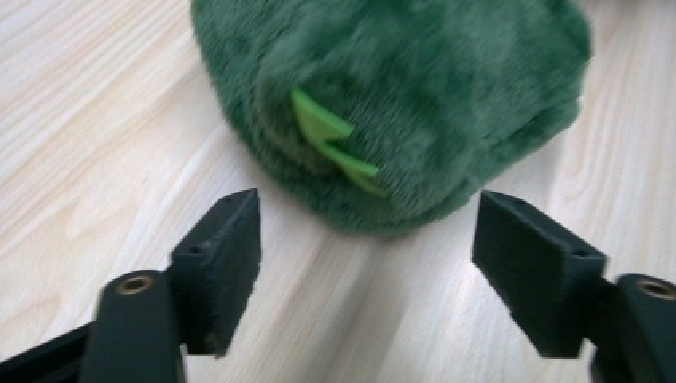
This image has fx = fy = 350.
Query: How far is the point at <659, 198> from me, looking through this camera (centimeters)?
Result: Approximately 16.2 cm.
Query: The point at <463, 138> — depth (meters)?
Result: Approximately 0.113 m.
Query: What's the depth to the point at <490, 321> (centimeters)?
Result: Approximately 13.4 cm.
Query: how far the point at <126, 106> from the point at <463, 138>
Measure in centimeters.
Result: Approximately 15.3 cm.
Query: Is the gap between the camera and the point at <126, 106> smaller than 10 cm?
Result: No.
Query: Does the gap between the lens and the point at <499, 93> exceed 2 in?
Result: Yes.
